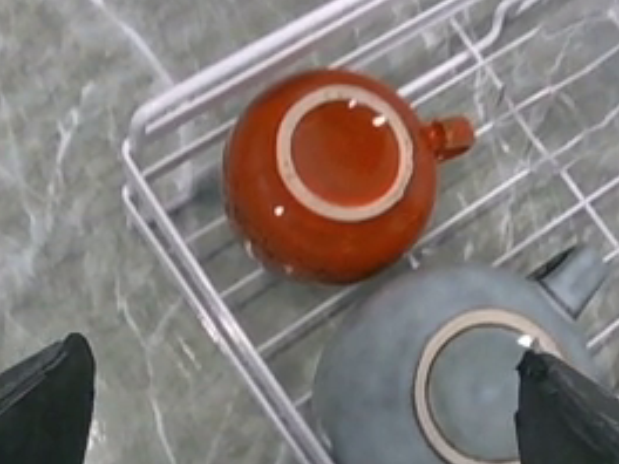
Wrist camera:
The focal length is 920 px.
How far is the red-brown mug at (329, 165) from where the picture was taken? Roughly 32.8 cm.
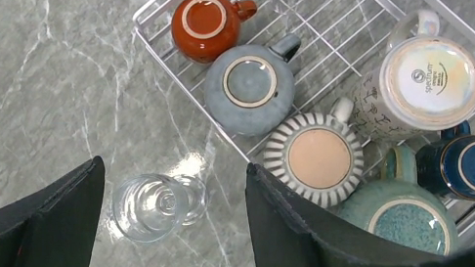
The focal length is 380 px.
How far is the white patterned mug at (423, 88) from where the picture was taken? Roughly 33.8 cm.
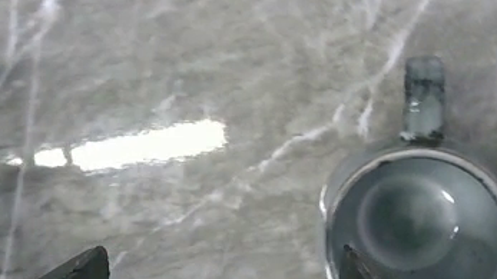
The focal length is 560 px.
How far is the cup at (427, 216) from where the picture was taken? Roughly 32.3 cm.
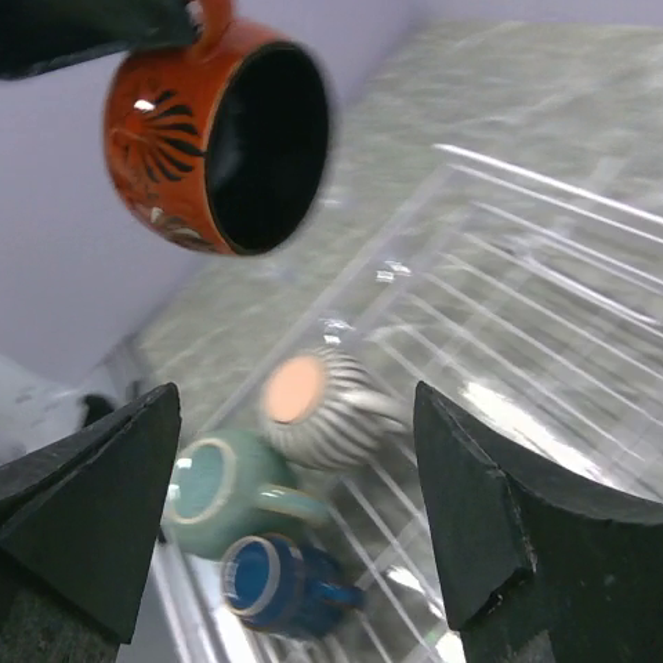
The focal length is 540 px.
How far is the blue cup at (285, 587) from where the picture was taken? Roughly 35.3 cm.
